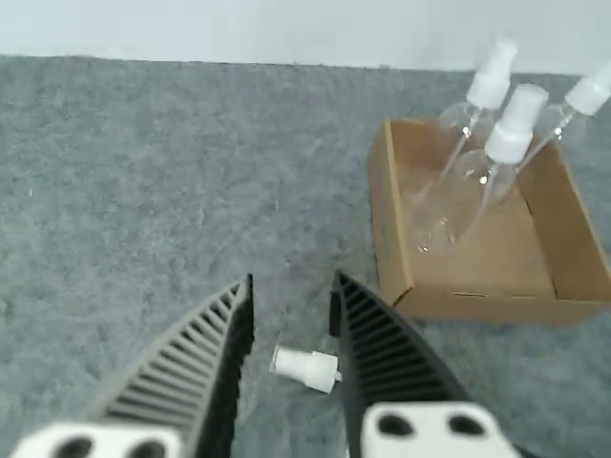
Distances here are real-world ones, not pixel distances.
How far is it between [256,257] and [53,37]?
376 mm

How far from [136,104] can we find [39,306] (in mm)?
231

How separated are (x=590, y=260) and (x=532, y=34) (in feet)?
1.116

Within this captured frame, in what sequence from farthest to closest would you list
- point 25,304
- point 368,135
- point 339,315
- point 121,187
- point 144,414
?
point 368,135 → point 121,187 → point 25,304 → point 339,315 → point 144,414

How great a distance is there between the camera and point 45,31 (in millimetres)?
493

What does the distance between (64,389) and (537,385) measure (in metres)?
0.340

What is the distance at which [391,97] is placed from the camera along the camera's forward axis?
0.520 m

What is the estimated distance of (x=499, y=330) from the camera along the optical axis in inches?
13.70

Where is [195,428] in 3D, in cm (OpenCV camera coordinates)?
(-1.9, 3.5, 7.7)

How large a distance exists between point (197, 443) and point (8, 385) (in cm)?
29.2

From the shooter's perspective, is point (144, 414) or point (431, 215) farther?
point (431, 215)

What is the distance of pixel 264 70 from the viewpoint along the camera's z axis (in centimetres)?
51.1

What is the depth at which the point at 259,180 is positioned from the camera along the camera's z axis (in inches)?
16.42

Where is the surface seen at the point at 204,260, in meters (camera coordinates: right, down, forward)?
(-0.083, 0.024, 0.359)

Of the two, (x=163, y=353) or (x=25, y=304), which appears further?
(x=25, y=304)

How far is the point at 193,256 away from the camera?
0.361m

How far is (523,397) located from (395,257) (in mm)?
139

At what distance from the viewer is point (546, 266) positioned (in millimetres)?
400

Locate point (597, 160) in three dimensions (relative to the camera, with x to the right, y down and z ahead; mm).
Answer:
(321, -78, 473)

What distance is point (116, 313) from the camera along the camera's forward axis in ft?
1.070

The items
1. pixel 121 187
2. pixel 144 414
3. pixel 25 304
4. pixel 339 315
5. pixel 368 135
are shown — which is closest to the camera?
pixel 144 414

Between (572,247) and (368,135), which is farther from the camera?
(368,135)

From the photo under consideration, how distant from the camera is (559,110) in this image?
0.388m
